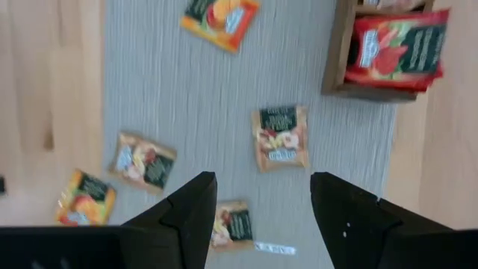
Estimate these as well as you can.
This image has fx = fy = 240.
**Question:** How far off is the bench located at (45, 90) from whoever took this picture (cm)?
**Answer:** Looks like 31.5cm.

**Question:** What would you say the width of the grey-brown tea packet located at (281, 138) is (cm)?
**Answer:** About 6.5cm, judging by the image.

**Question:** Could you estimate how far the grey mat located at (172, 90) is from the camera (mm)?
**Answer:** Looks like 306mm.

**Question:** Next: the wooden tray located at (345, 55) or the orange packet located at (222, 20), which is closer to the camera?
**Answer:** I'd say the wooden tray.

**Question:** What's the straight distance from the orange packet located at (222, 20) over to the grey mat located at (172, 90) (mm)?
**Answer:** Close to 104mm.

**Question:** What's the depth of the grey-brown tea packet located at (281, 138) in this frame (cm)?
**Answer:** Around 30.3cm.

